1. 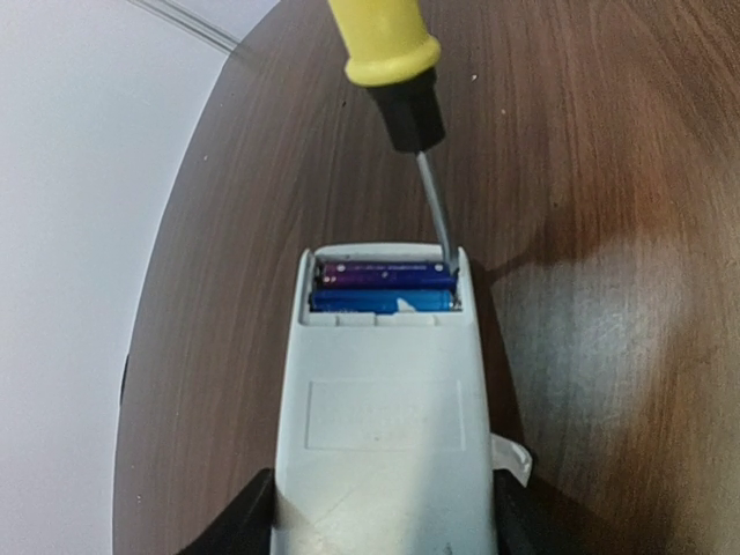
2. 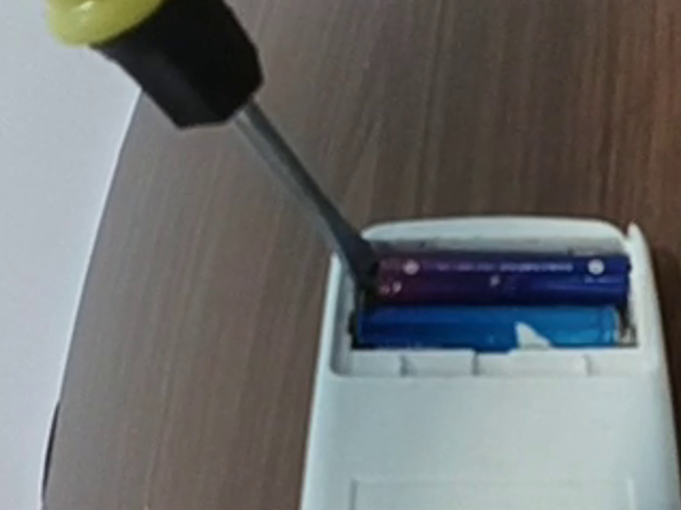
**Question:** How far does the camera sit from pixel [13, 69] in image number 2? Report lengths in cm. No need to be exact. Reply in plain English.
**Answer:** 59cm or so.

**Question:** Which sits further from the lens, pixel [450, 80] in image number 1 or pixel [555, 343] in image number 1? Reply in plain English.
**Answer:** Pixel [450, 80] in image number 1 lies farther out.

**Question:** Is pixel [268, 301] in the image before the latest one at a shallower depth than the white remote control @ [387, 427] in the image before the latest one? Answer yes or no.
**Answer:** No

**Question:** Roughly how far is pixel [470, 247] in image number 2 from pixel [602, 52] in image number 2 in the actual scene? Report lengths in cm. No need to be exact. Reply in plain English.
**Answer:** Around 6cm.

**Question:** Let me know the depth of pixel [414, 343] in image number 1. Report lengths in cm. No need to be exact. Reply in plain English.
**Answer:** About 10cm.

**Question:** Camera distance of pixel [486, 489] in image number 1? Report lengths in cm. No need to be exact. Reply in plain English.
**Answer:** 8cm from the camera.

